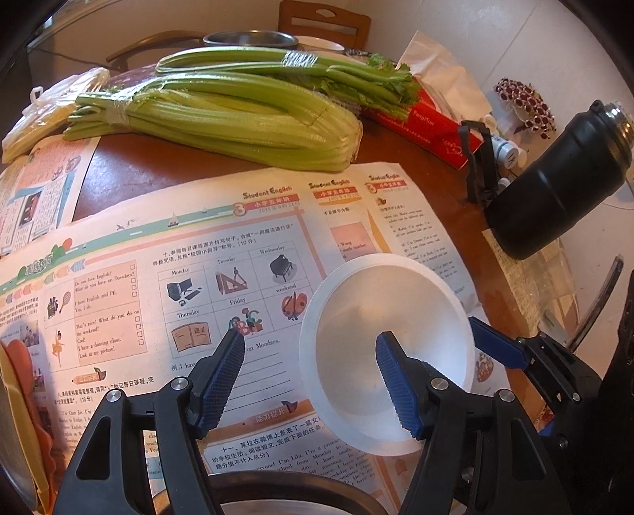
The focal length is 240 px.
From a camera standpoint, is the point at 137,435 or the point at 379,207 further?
the point at 379,207

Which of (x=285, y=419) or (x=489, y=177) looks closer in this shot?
(x=285, y=419)

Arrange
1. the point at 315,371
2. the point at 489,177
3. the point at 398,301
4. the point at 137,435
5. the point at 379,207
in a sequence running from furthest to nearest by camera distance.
1. the point at 489,177
2. the point at 379,207
3. the point at 398,301
4. the point at 315,371
5. the point at 137,435

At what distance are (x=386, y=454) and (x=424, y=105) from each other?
13.97 inches

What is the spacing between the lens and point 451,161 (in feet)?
0.963

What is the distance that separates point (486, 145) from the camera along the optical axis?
0.872 ft

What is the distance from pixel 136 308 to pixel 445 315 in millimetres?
203

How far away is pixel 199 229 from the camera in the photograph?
6.63 inches

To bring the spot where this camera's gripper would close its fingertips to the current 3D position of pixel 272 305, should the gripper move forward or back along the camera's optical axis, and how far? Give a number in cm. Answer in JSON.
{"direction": "forward", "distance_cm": 2.9}

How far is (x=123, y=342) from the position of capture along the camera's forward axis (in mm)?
120

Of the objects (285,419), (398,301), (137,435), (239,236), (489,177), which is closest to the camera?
(137,435)

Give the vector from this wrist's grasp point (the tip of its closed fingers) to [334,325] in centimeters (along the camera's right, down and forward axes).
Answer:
(1.4, 0.0, 2.5)

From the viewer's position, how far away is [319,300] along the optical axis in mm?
114

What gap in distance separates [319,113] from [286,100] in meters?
0.031

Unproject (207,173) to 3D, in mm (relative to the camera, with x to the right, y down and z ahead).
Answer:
(-95, -88, 193)

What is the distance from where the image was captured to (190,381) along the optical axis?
0.245 feet

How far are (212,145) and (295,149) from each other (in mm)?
78

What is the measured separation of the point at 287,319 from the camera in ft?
0.519

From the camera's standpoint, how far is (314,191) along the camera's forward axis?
211 mm

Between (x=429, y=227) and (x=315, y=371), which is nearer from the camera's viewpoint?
(x=315, y=371)

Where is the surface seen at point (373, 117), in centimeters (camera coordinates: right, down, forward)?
(8.7, -21.9, 29.0)

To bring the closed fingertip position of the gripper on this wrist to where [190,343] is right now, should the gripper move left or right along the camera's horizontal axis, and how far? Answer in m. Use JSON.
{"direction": "left", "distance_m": 0.076}

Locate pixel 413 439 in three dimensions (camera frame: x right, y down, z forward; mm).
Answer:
(49, 82, 90)

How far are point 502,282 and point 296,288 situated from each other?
255 mm

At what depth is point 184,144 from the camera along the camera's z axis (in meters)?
0.203

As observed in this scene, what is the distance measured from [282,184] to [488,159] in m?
0.327

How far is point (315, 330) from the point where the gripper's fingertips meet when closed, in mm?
25
